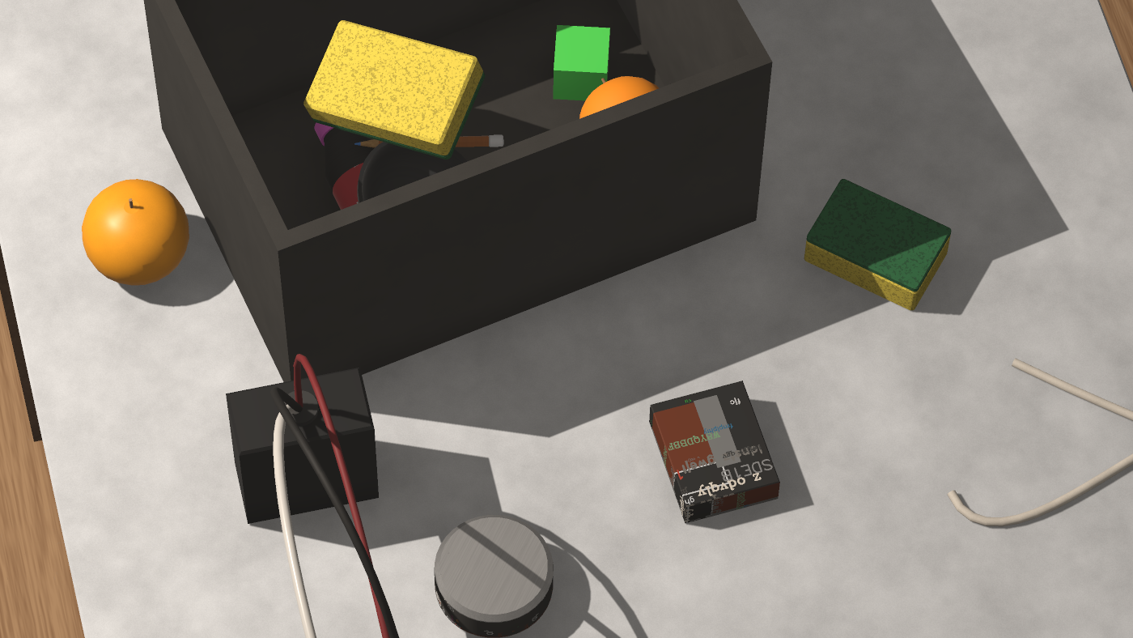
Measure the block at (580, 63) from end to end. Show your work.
Actual span ≈ 5.6 cm
Opposite edges: (579, 99), (583, 26)
Span in pixels = √((583 - 579)² + (99 - 26)²) = 73 px
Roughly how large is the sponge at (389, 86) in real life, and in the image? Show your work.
Actual span ≈ 11.8 cm
Opposite edges: (319, 67), (470, 110)
Span in pixels = √((470 - 319)² + (110 - 67)²) = 157 px
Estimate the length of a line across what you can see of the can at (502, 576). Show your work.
Actual span ≈ 8.4 cm
Opposite edges: (434, 576), (553, 576)
Span in pixels = 553 - 434 = 119 px
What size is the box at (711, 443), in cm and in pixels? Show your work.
Actual span ≈ 9.2 cm
Opposite edges: (694, 393), (734, 509)
Span in pixels = √((734 - 694)² + (509 - 393)²) = 123 px
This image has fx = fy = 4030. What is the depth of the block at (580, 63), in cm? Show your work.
Depth = focal length · actual span / span in pixels = 4030 · 5.6 / 73 = 309.2 cm
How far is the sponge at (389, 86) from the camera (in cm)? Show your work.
Depth = focal length · actual span / span in pixels = 4030 · 11.8 / 157 = 302.9 cm
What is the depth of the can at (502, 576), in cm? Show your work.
Depth = focal length · actual span / span in pixels = 4030 · 8.4 / 119 = 284.5 cm
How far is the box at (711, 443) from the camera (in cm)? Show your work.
Depth = focal length · actual span / span in pixels = 4030 · 9.2 / 123 = 301.4 cm
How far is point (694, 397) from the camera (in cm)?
295.1
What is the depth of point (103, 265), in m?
2.981
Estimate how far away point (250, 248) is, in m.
2.896
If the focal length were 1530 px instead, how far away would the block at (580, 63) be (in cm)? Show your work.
Depth = focal length · actual span / span in pixels = 1530 · 5.6 / 73 = 117.4 cm
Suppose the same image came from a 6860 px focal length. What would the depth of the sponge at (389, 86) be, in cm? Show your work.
Depth = focal length · actual span / span in pixels = 6860 · 11.8 / 157 = 515.6 cm
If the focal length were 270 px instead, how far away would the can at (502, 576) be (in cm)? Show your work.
Depth = focal length · actual span / span in pixels = 270 · 8.4 / 119 = 19.1 cm
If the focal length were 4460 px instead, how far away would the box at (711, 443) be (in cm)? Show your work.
Depth = focal length · actual span / span in pixels = 4460 · 9.2 / 123 = 333.6 cm
